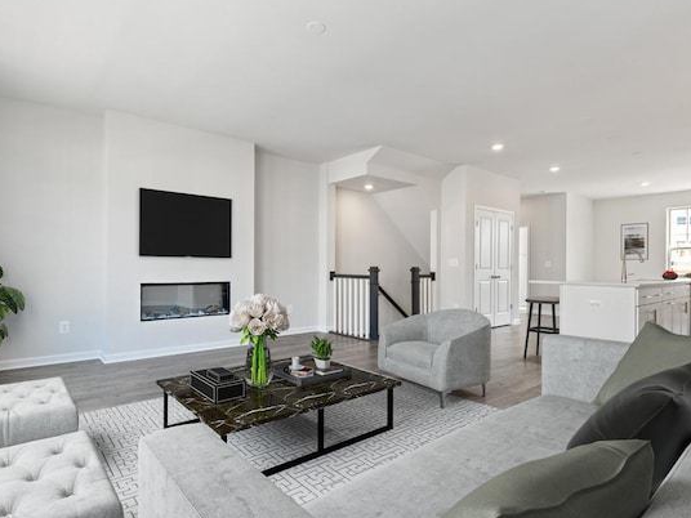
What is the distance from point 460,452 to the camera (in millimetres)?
1476

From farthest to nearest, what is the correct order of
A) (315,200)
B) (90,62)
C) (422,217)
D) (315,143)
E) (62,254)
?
(422,217) → (315,200) → (315,143) → (62,254) → (90,62)

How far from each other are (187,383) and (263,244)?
356 cm

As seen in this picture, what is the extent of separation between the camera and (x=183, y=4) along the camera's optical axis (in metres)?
2.49

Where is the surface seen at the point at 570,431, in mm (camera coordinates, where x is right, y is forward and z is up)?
(907, 1679, -698)

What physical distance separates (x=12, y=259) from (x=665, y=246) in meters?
11.5

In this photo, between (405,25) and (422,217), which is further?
(422,217)

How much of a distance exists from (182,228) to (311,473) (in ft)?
11.6

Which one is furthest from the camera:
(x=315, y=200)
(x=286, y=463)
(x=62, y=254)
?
(x=315, y=200)

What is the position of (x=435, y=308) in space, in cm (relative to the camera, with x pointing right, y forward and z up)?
(152, 696, -85)

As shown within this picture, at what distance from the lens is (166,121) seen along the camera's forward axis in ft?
14.9

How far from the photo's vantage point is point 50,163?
412cm

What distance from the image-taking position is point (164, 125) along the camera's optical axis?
4582mm

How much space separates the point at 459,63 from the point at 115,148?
3.59 metres

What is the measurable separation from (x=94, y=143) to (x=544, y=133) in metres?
5.30

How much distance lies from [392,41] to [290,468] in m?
2.91

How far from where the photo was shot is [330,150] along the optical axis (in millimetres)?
5734

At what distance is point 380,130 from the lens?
4.93 metres

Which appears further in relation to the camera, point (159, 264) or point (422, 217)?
point (422, 217)

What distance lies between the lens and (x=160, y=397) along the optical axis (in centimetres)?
317

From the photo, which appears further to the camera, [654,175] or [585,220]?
[585,220]

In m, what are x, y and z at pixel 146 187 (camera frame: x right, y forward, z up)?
(-2.29, 4.47, 0.82)

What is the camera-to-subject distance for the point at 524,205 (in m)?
9.85
